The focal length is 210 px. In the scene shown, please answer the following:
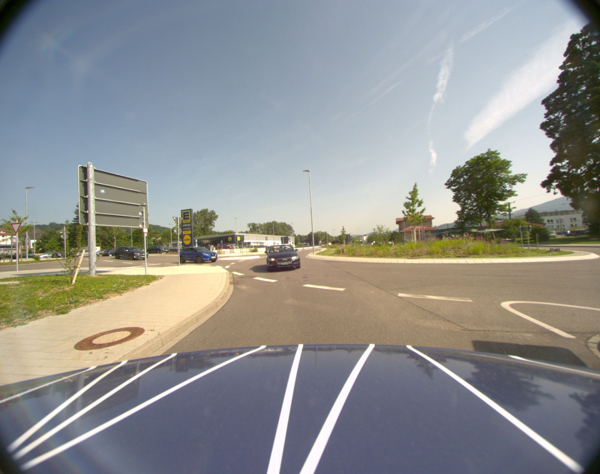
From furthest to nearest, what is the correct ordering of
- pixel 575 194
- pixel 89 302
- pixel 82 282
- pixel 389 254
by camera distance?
1. pixel 575 194
2. pixel 389 254
3. pixel 82 282
4. pixel 89 302

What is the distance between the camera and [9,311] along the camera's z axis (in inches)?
190

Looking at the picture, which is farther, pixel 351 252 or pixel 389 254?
pixel 351 252

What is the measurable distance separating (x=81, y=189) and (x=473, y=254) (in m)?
22.4

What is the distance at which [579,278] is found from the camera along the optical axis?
6942mm

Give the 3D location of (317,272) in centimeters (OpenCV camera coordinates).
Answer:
(81, 164, 1047)

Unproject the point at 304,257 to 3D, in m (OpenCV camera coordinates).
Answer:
(0.35, 1.69, 19.31)

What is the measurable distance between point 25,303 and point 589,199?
48.3 metres

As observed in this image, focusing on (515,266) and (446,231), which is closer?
(515,266)

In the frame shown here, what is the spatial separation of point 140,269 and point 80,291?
442 inches

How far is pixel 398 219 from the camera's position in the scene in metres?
78.0

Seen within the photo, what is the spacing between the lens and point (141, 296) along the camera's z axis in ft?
20.6

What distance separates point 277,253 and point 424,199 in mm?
15273

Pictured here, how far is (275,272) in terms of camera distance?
11232mm

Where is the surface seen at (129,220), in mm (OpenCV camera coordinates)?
(-9870, -1106, 12149)

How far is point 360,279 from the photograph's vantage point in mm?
8357

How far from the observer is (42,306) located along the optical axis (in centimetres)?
530

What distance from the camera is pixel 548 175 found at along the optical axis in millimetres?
33015

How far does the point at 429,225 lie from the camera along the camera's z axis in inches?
2757

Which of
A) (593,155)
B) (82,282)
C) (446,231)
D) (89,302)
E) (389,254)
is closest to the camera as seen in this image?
(89,302)

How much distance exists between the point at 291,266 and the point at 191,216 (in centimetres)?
3487

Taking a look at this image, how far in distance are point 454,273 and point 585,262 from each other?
7388mm

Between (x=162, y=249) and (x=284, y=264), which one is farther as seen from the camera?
(x=162, y=249)
